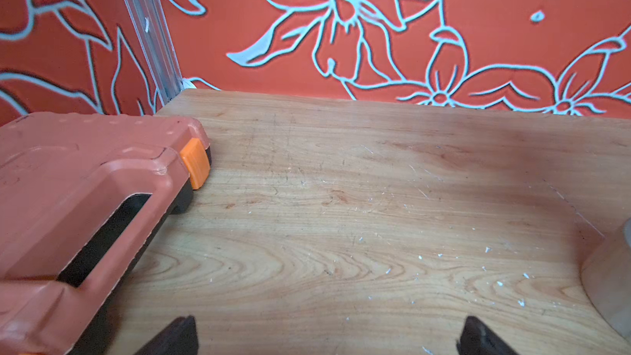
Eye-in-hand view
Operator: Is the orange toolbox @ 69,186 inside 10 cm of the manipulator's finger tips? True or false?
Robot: false
